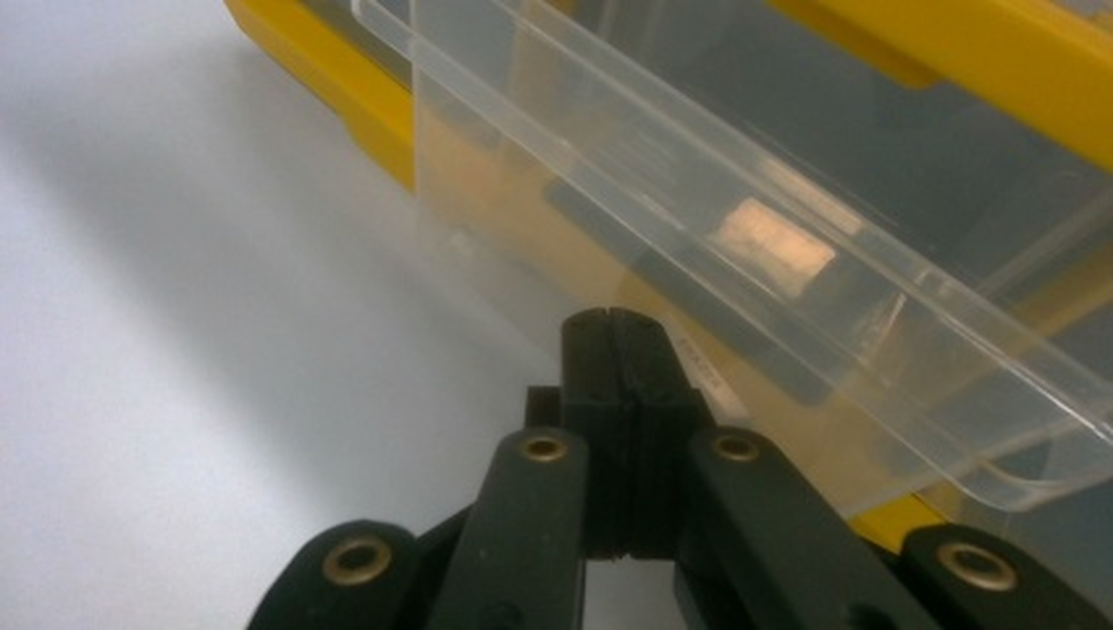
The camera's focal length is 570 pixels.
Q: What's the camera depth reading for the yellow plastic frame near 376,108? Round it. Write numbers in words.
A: eighteen centimetres
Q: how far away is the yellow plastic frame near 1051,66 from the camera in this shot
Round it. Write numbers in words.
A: seven centimetres
